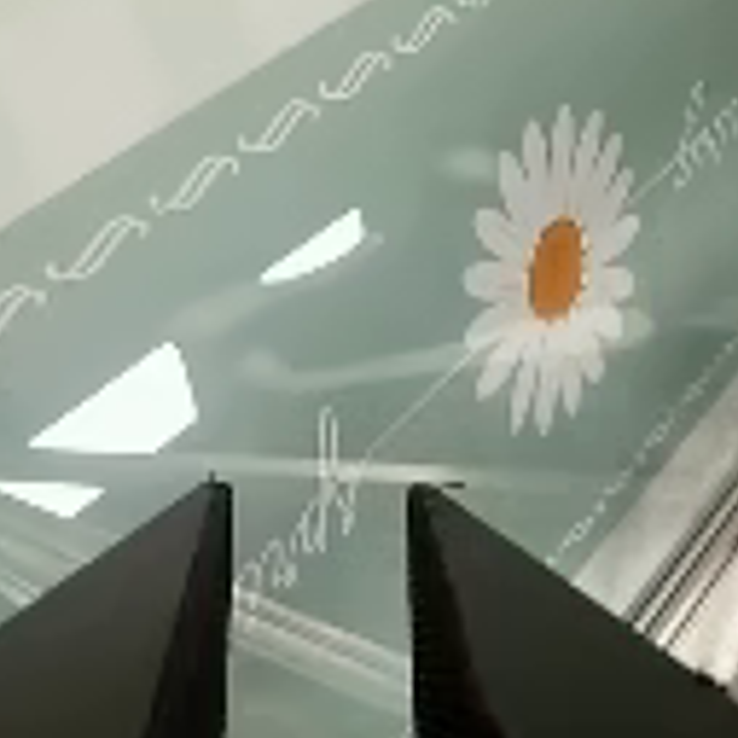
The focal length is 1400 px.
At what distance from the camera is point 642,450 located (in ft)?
1.939

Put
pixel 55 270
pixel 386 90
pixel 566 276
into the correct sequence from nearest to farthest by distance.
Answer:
pixel 55 270 → pixel 386 90 → pixel 566 276

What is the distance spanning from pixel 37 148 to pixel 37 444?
71 mm

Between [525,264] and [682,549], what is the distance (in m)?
0.211

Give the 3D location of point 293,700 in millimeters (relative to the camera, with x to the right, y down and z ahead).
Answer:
(-23, 102, 434)

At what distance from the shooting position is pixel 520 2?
45.7cm

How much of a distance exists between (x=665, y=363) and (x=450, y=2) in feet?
0.733

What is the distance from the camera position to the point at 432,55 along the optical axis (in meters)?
0.426

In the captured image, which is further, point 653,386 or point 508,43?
point 653,386

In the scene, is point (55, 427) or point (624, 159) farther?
point (624, 159)

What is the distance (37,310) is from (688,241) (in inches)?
13.36

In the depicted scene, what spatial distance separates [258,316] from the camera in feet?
1.272

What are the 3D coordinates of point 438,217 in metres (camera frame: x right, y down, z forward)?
(0.022, -0.048, 0.445)

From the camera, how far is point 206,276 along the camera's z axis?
0.368m

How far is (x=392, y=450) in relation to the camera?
1.475 ft

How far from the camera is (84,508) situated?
0.351 m

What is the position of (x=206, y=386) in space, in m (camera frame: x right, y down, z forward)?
(-0.044, 0.005, 0.377)

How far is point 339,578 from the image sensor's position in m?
0.441

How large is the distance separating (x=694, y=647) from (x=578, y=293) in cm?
23.5

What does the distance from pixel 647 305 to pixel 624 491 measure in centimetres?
7.8

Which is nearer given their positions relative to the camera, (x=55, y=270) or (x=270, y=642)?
(x=55, y=270)

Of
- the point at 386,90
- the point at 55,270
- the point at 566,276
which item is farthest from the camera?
the point at 566,276

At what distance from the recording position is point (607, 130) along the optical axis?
0.518 m
